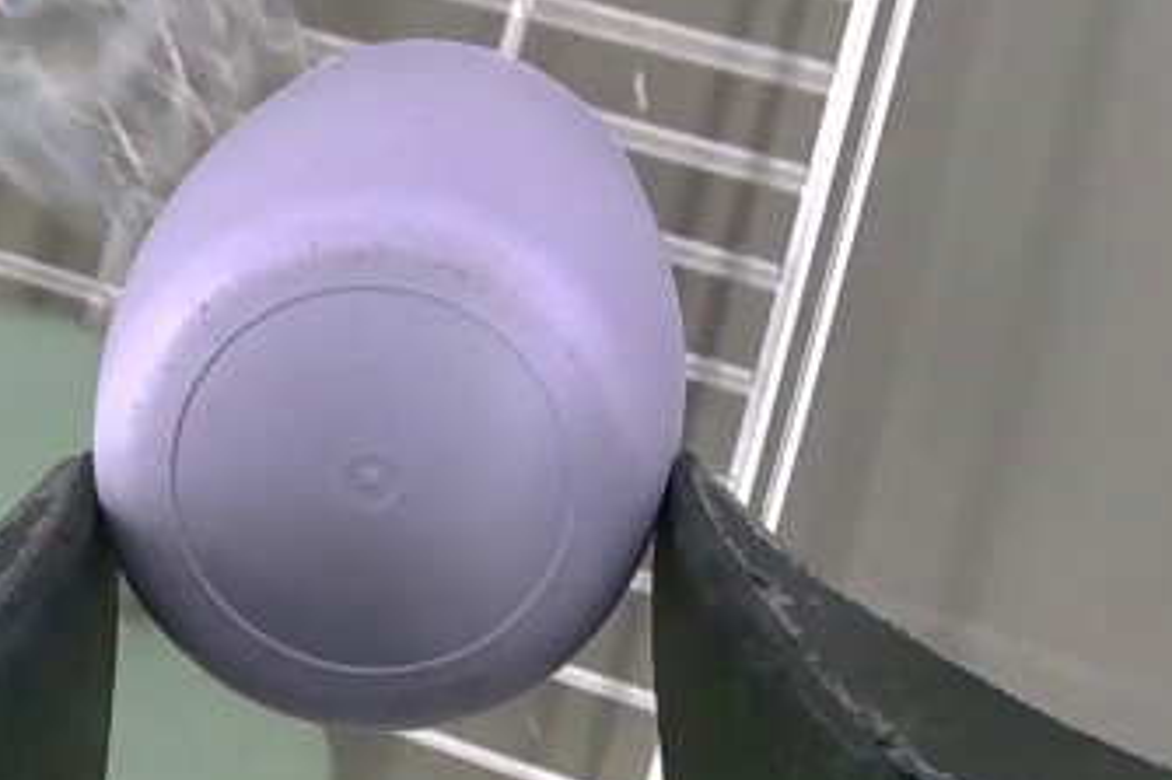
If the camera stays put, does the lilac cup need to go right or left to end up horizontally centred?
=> Right.
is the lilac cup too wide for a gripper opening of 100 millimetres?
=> No.
